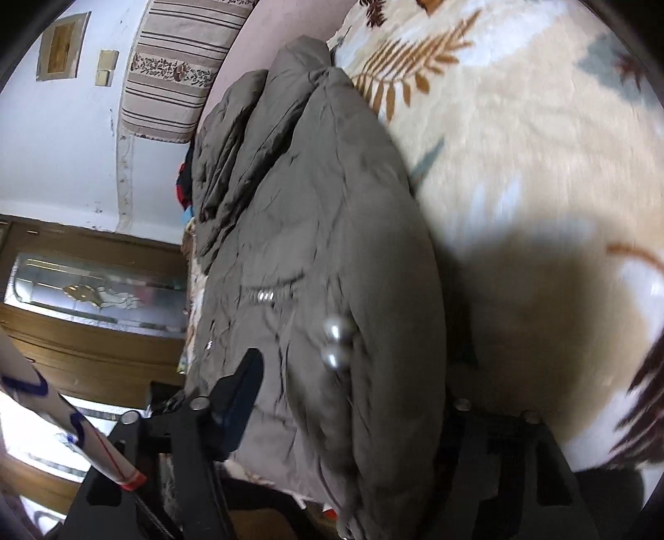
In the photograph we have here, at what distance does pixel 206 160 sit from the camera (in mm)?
326

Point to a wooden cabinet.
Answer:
(83,290)

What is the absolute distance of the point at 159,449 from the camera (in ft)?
0.200

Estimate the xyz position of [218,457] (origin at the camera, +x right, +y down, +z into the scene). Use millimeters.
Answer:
(-35, 55, 63)

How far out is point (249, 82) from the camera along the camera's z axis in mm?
264

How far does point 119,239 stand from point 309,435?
5.575 feet

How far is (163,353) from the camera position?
116.9 centimetres

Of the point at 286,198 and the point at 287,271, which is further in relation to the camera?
the point at 286,198

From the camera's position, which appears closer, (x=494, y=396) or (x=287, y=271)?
(x=494, y=396)

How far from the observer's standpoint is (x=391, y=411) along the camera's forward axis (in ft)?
0.224

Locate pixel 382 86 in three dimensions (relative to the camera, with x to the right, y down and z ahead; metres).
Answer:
(0.048, -0.174, 0.168)

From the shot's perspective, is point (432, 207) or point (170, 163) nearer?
point (432, 207)

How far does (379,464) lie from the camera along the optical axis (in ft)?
0.212

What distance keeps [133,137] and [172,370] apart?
3.959 ft

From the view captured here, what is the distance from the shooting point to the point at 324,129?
13.4 cm

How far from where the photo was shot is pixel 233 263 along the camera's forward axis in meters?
0.345

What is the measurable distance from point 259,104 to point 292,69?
2.63 inches

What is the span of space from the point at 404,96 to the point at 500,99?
0.085m
